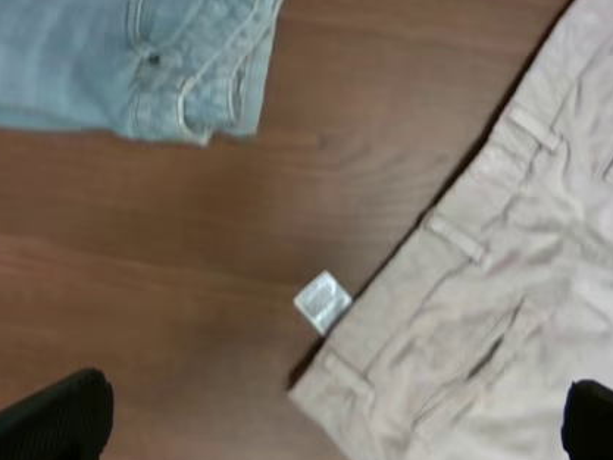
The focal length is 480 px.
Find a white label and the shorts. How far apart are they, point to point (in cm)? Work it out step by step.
White label: at (325, 300), depth ≈ 38.4 cm
Shorts: at (601, 262), depth ≈ 38.6 cm
Gap across the image ≈ 22.6 cm
Depth gap = 38.6 - 38.4 = 0.2 cm
Total distance = √(gap across the image² + depth gap²) = √(22.6² + 0.2²) = 22.6 cm
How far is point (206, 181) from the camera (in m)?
0.377
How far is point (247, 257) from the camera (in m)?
0.381
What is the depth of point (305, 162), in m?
0.379
